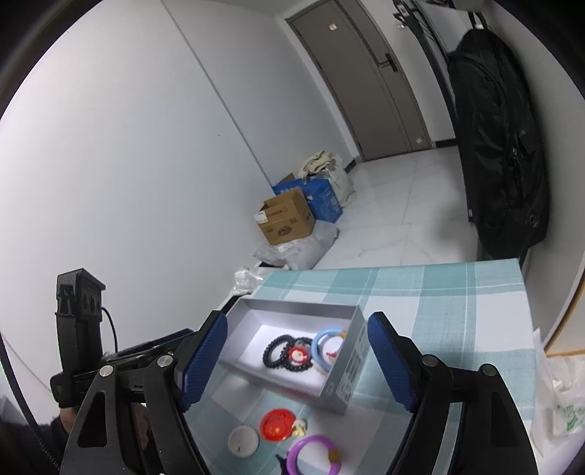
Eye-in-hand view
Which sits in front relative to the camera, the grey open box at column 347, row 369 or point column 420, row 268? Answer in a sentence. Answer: Between the grey open box at column 347, row 369 and point column 420, row 268, the lens is nearest to the grey open box at column 347, row 369.
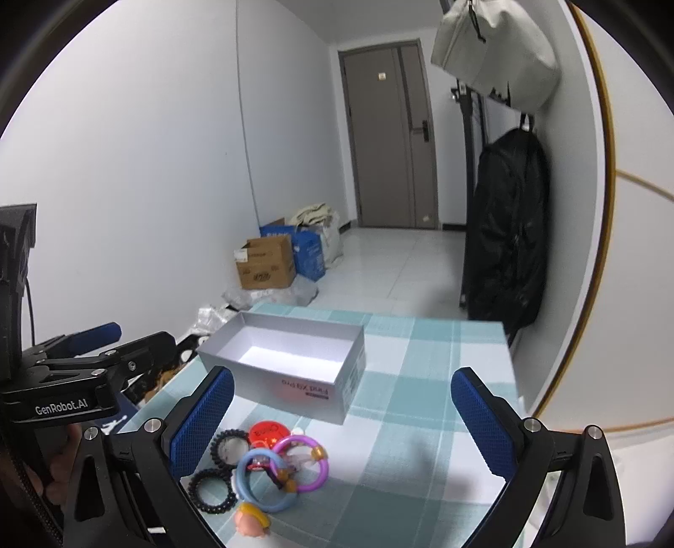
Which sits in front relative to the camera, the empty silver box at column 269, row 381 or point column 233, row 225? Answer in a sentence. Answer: Between the empty silver box at column 269, row 381 and point column 233, row 225, the lens is nearest to the empty silver box at column 269, row 381.
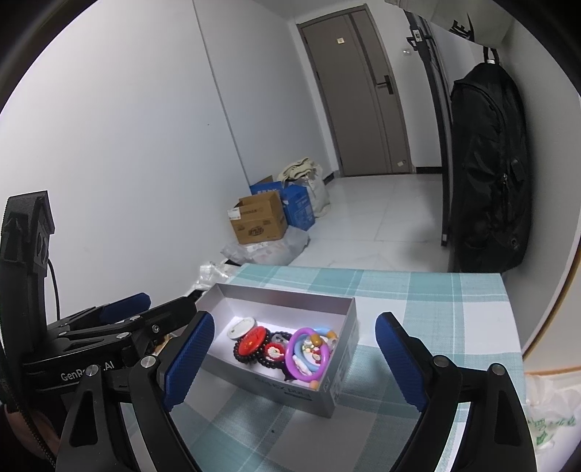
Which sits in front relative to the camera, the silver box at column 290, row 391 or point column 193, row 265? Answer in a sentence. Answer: Between the silver box at column 290, row 391 and point column 193, row 265, the lens is nearest to the silver box at column 290, row 391.
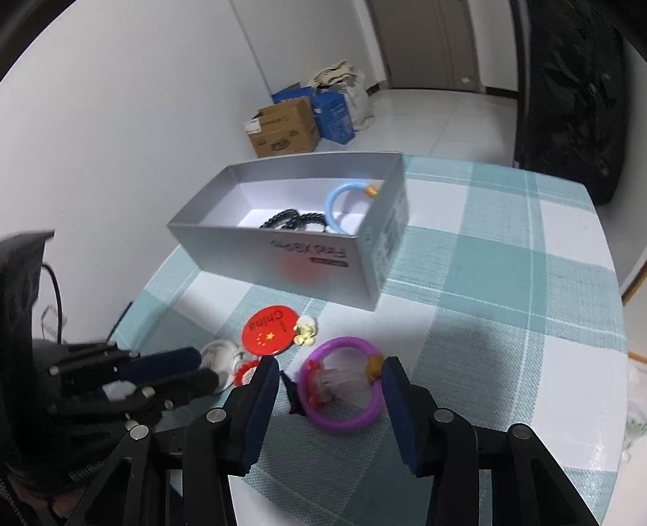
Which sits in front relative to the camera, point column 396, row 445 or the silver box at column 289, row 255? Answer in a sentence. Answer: Between point column 396, row 445 and the silver box at column 289, row 255, the lens is nearest to point column 396, row 445.
